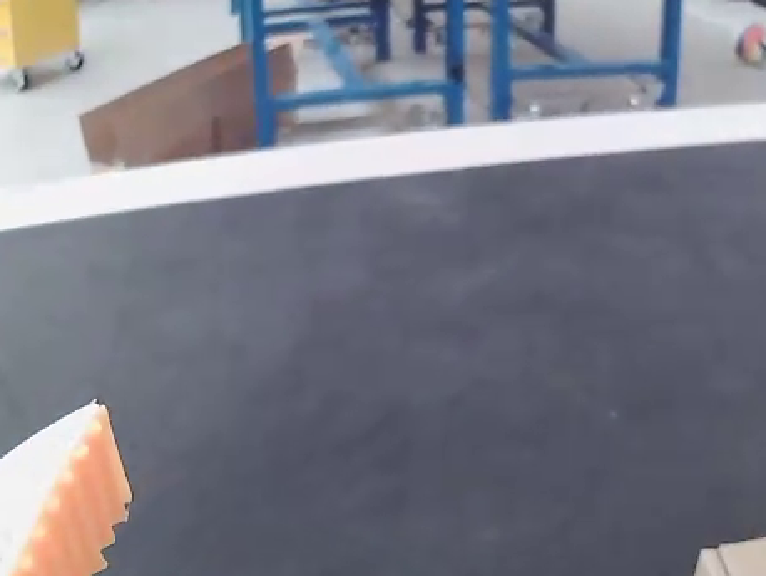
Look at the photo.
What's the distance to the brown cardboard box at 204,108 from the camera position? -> 2696 millimeters
